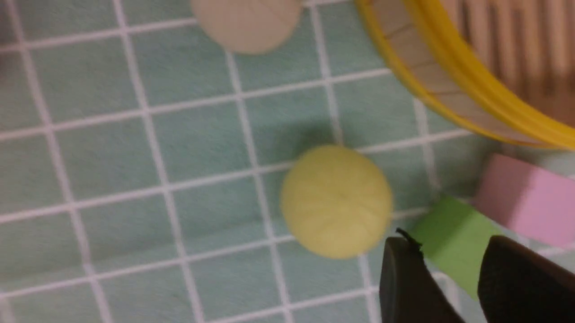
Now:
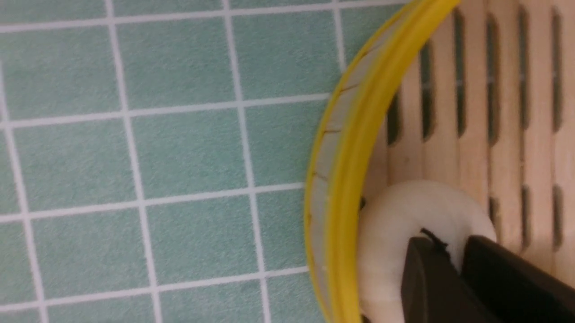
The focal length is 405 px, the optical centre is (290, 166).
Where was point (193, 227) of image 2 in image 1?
out of view
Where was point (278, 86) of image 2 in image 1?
out of view
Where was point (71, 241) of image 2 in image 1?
out of view
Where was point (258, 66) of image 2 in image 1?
out of view
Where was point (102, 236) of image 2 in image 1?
out of view
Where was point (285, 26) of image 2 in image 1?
out of view
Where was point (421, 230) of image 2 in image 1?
on the gripper
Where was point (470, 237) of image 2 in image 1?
on the gripper
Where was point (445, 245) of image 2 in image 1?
on the gripper
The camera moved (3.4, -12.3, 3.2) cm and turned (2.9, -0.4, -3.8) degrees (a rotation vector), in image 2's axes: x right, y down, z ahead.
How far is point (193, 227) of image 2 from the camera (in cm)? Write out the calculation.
Same point in image 1: out of view, so can't triangulate
Depth ~ 17.9 cm
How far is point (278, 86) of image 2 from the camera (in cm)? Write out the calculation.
Same point in image 1: out of view, so can't triangulate
Depth ~ 17.9 cm
